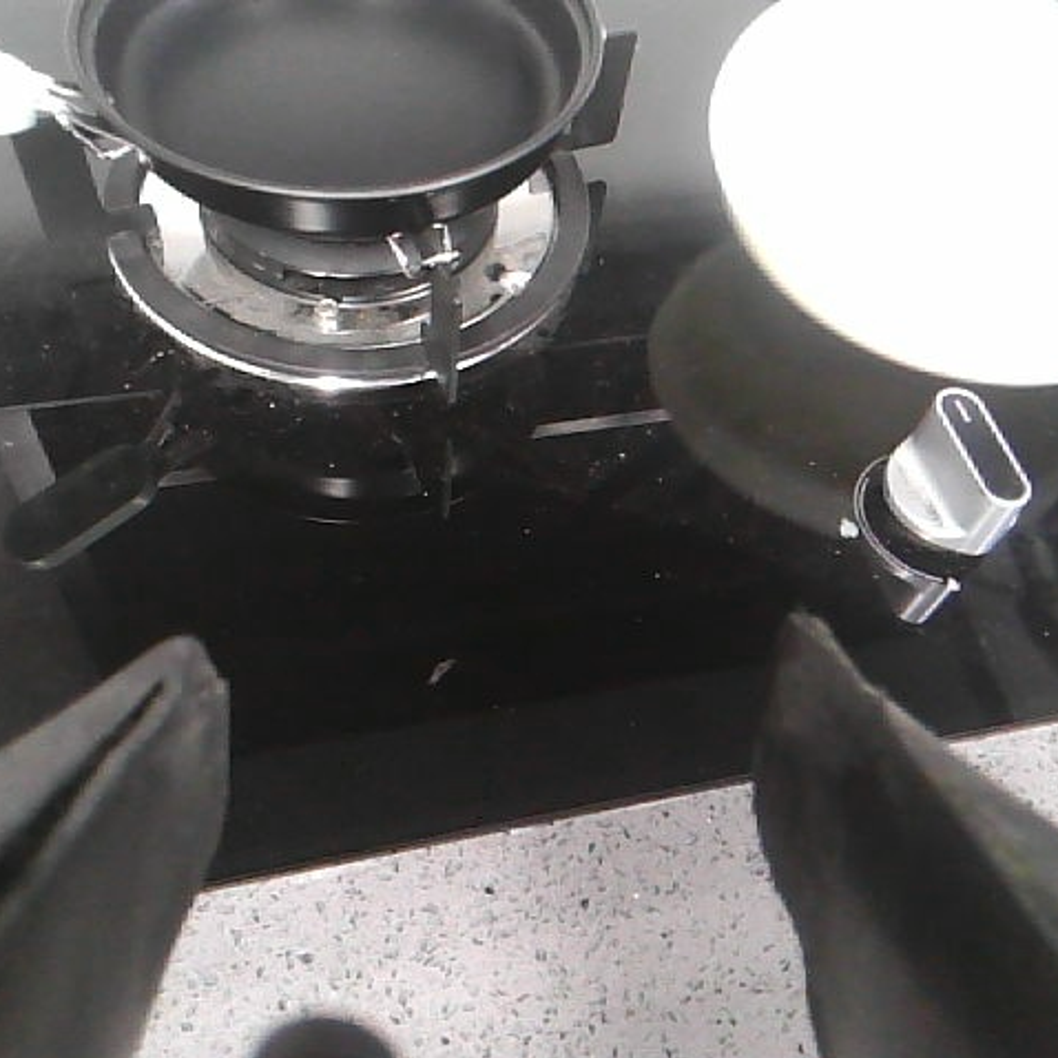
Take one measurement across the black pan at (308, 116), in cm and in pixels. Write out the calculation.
Actual size ≈ 13.4 cm
Edges: (102, 118), (572, 118)
Apparent size = 572 − 102 = 470 px
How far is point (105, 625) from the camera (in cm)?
31.2
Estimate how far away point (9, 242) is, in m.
0.40
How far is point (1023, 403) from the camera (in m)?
0.39
